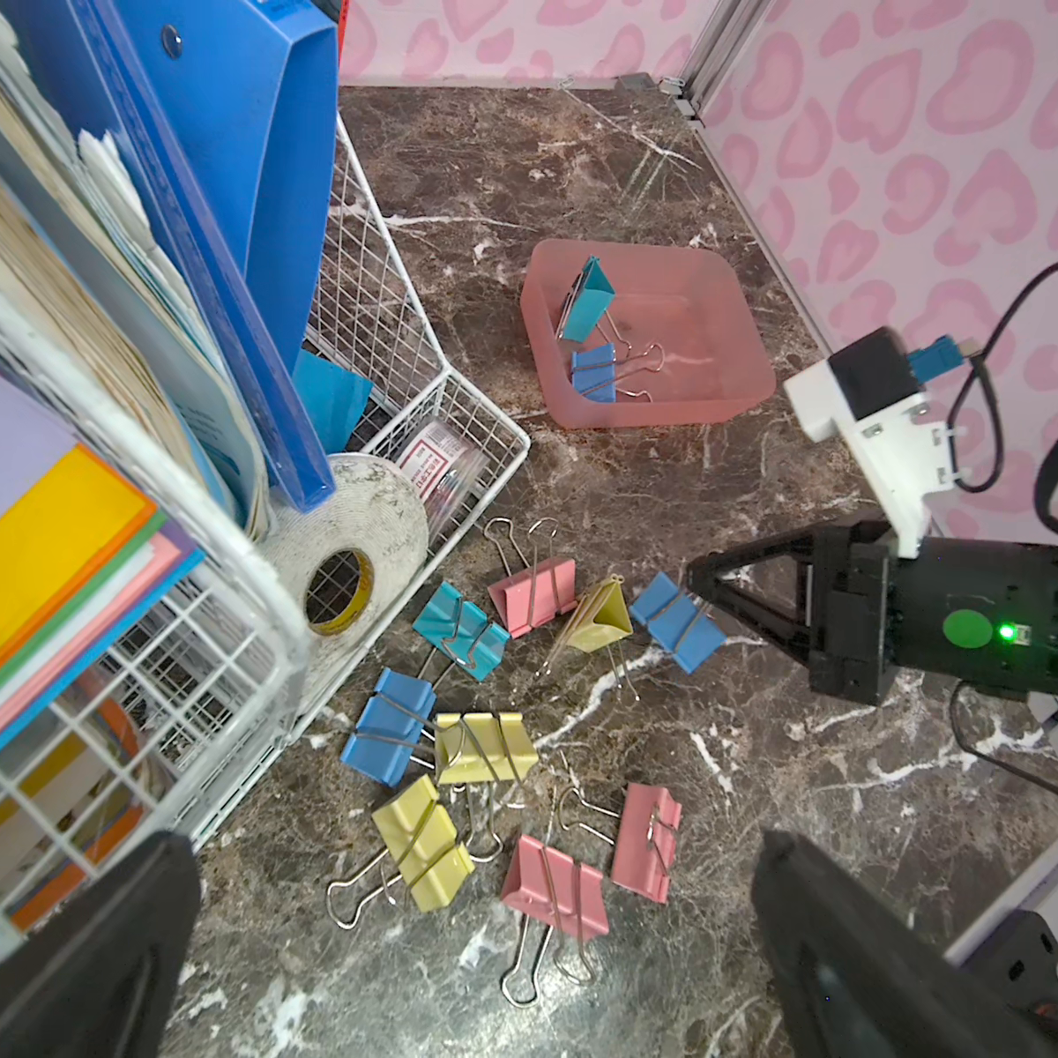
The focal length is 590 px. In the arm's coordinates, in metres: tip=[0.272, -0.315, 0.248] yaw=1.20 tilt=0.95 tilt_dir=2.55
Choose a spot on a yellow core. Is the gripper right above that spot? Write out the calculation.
Yellow core: pixel (360, 599)
Going straight down, the gripper lands at: (339, 842)
Offset right in the image ≈ -0.004 m
Offset up in the image ≈ 0.105 m
Image right, in the arm's axes = (cos(yaw), sin(yaw)) = (cos(1.20), sin(1.20)) = (0.362, 0.932)
Image up, in the arm's axes = (-sin(yaw), cos(yaw)) = (-0.932, 0.362)
Move = offset right × image right + offset up × image up = -0.004 × (0.362, 0.932) + 0.105 × (-0.932, 0.362) = (-0.099, 0.034) m
Target = tip + move = (0.272, -0.315) + (-0.099, 0.034) = (0.173, -0.281) m
Distance to move = √((-0.099)² + 0.034²) = 0.105 m
Lined up (within 0.02 m)? 0.105 ≥ 0.02, so no
